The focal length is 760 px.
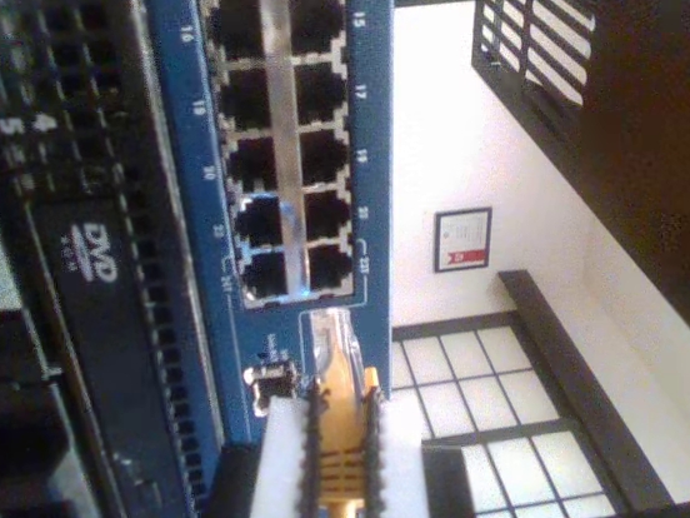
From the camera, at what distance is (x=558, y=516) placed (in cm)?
353.0

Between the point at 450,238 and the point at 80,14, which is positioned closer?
the point at 80,14

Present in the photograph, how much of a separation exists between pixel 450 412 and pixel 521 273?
4.177 ft

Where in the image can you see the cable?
(339,384)

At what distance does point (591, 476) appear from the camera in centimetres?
370.3

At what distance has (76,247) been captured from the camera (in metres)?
0.147

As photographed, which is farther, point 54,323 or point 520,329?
point 520,329

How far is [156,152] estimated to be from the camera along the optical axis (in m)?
0.140

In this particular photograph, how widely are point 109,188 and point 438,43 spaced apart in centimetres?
396.6

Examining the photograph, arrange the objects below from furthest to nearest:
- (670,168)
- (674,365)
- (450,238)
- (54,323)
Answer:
(450,238) → (674,365) → (670,168) → (54,323)

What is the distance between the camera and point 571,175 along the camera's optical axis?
1.468ft

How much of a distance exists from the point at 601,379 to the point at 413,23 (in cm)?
222.1

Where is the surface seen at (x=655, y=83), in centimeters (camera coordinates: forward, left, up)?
(34.3, -14.0, 7.9)

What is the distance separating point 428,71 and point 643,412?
213.5 centimetres

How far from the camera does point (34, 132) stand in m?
0.132

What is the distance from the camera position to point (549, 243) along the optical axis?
4.862 m

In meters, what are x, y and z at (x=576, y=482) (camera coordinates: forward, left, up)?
(3.683, -1.113, -1.071)

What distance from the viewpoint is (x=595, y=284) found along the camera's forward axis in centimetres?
492.3
